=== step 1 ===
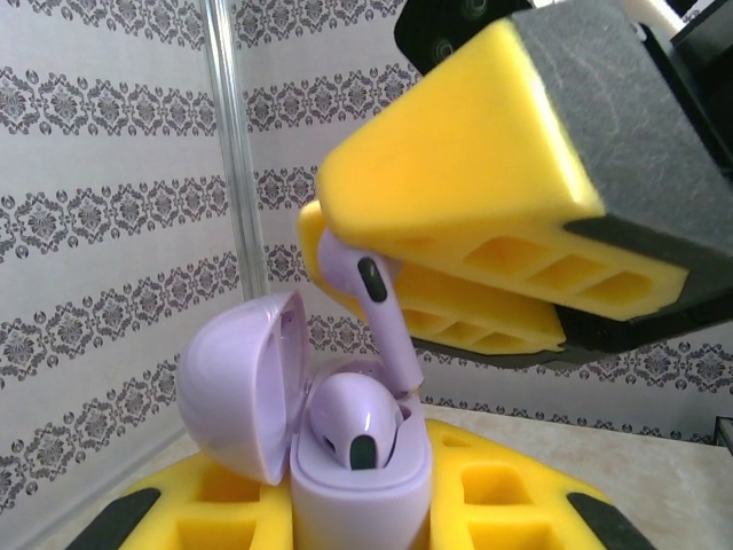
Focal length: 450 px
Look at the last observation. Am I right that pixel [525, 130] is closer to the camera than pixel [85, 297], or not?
Yes
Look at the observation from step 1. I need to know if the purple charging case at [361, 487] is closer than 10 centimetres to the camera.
Yes
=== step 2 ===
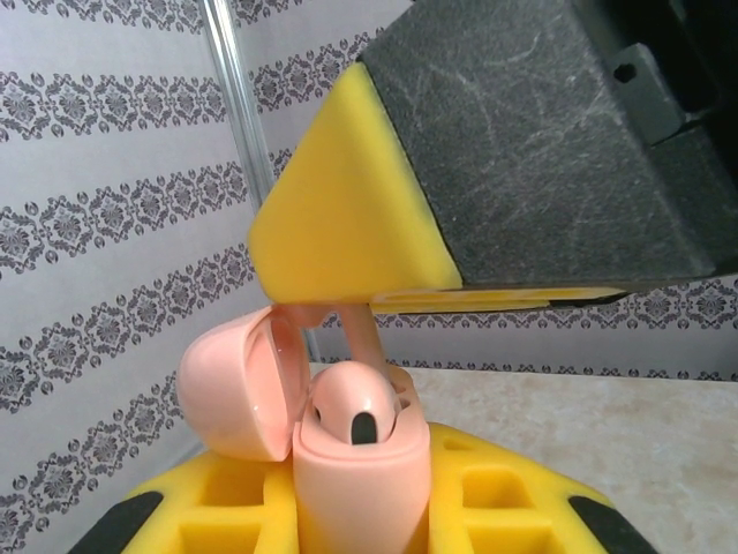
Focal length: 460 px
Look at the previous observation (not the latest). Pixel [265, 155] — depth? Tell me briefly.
Approximately 78.4 centimetres.
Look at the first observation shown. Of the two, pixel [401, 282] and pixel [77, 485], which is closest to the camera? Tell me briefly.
I'd say pixel [401, 282].
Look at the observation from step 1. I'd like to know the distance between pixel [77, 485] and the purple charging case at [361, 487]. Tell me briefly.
The distance is about 66.5 centimetres.
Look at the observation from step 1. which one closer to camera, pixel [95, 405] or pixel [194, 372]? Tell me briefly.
Closer: pixel [194, 372]
